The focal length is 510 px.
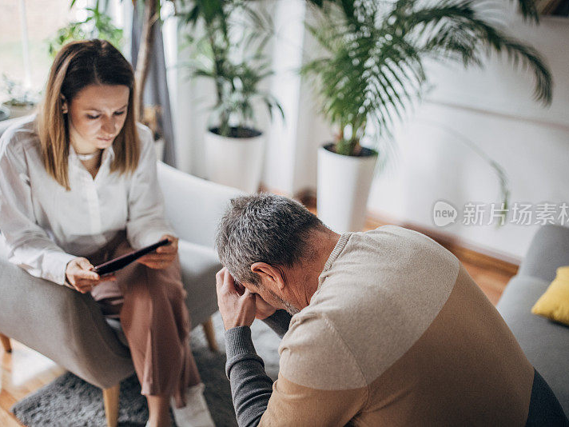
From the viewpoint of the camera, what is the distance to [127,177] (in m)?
1.55

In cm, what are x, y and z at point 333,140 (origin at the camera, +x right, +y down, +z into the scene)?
(30, -44, 306)

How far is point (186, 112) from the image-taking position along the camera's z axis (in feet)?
9.99

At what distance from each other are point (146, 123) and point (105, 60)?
1.16 metres

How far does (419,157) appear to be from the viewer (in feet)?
9.09

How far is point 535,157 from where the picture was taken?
2455 mm

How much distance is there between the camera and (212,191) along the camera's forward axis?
1.79 metres

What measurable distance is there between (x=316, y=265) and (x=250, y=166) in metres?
1.87

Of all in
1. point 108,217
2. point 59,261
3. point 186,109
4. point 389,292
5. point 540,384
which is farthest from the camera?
point 186,109

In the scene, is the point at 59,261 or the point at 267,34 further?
the point at 267,34

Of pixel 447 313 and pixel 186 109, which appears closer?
pixel 447 313

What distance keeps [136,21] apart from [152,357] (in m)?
1.70

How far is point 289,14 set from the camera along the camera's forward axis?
2.84 meters

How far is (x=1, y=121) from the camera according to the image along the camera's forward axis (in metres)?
1.91

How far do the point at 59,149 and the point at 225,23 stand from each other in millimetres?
1239

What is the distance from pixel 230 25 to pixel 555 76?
1.55 metres

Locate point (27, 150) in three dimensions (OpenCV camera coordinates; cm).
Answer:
(-69, -17, 136)

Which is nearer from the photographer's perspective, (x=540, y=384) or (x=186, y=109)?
(x=540, y=384)

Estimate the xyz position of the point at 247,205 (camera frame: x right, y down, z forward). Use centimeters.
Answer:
(-7, -2, 100)

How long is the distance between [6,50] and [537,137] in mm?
2488

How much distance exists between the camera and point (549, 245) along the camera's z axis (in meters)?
1.87

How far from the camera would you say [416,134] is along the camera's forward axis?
2.74 meters

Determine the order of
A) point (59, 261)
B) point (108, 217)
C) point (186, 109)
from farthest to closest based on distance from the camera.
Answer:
point (186, 109), point (108, 217), point (59, 261)
